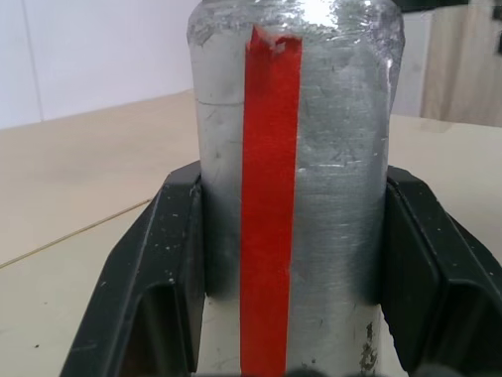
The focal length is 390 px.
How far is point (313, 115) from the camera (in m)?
0.065
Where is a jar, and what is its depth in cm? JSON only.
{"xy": [291, 198], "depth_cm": 6.7}
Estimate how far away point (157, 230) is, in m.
0.067
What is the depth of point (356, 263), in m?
0.074
